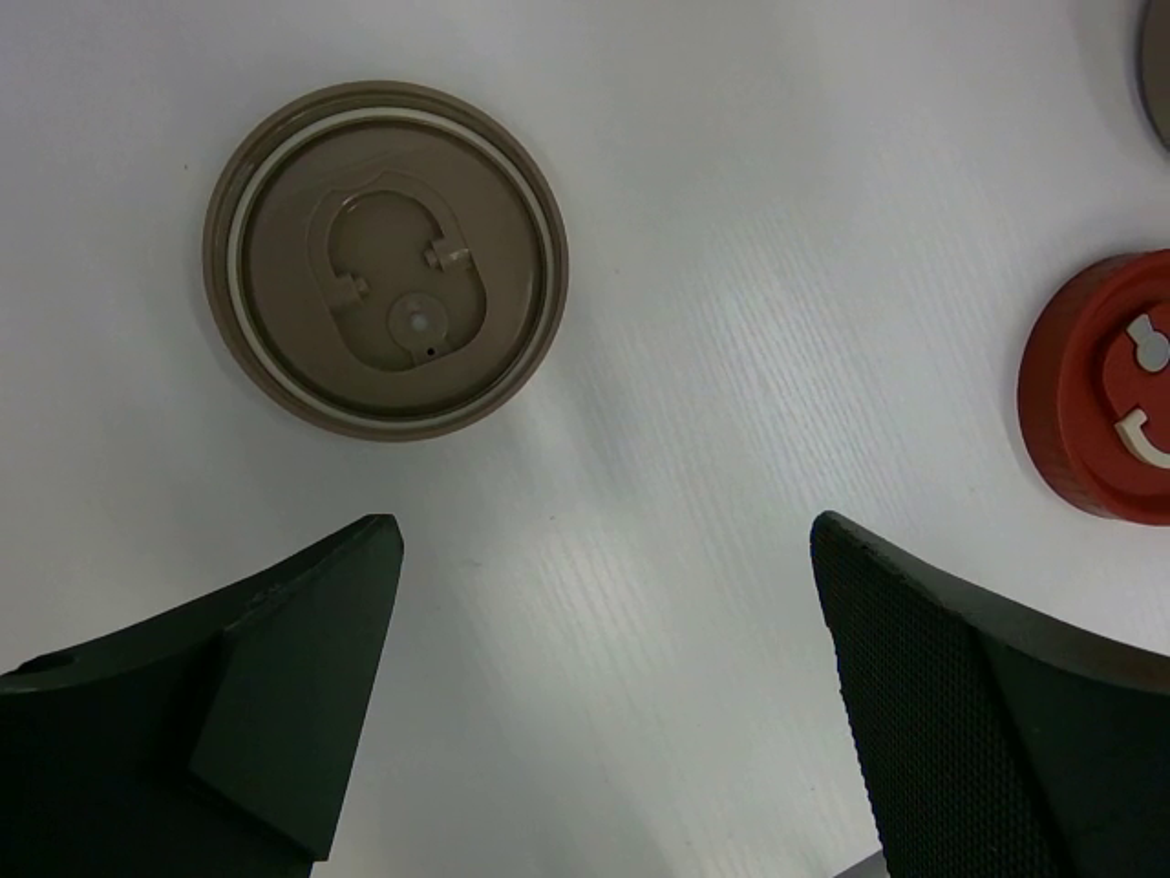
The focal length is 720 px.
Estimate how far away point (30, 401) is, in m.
0.232
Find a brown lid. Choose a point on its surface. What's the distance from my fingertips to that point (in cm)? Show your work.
Where the fingertips would meet: at (598, 532), depth ≈ 14.9 cm
Brown lid: at (388, 255), depth ≈ 24.4 cm
Ahead = object depth - fingertip depth = 24.4 - 14.9 = 9.5 cm
Right of the fingertips ≈ -7.1 cm
Down from the fingertips ≈ -8.2 cm
Total distance = √(ahead² + right² + down²) = √(9.5² + (-7.1)² + (-8.2)²) = 14.4 cm
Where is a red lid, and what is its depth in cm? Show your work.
Pixel: (1094, 370)
Edges: (1094, 266), (1094, 513)
Span in pixels = 513 - 266 = 247 px
Actual span ≈ 10.2 cm
Distance = focal length · actual span / span in pixels = 720 · 10.2 / 247 = 29.7 cm
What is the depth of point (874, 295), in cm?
28.1
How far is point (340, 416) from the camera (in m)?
0.242
